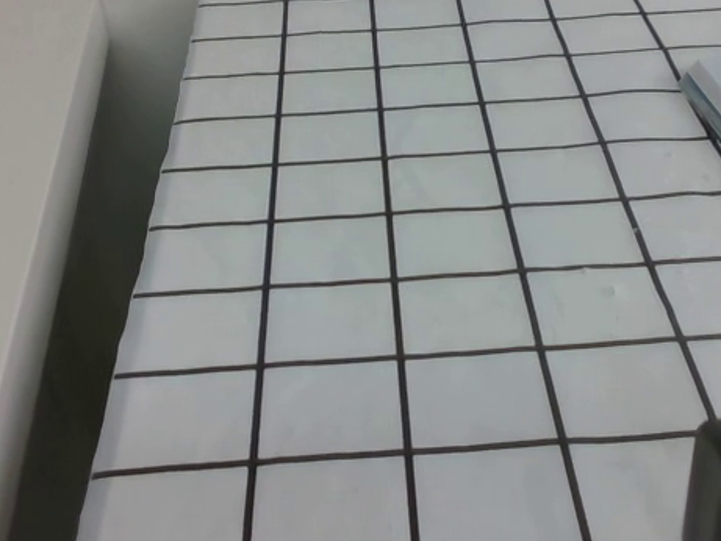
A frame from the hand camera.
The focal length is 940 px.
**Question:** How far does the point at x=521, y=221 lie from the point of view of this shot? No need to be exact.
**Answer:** 25 cm.

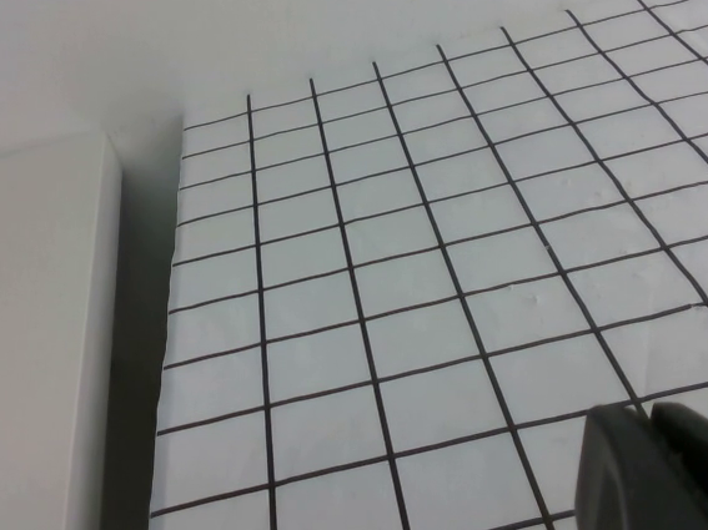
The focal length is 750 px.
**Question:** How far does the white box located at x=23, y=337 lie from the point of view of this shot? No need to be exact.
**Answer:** 25 cm.

